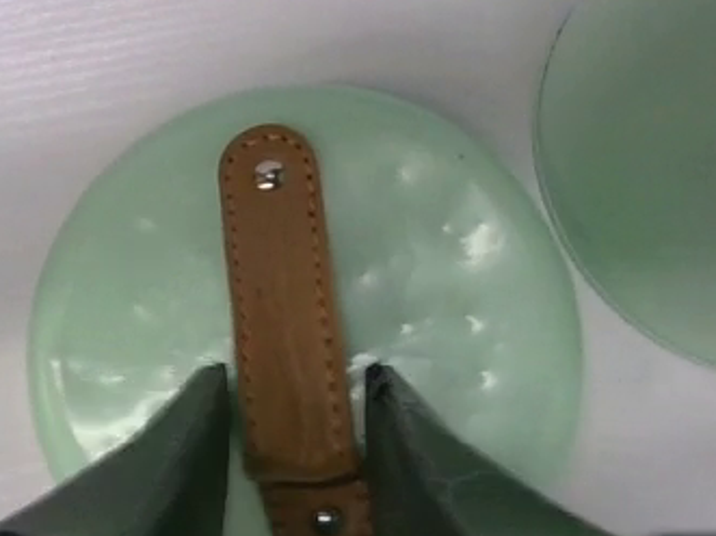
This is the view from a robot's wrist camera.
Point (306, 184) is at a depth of 155 mm.
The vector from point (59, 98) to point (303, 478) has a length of 104 mm.
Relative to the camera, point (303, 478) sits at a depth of 144 mm.
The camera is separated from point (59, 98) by 187 mm.
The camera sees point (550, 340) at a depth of 159 mm.
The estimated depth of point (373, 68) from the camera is 189 mm.
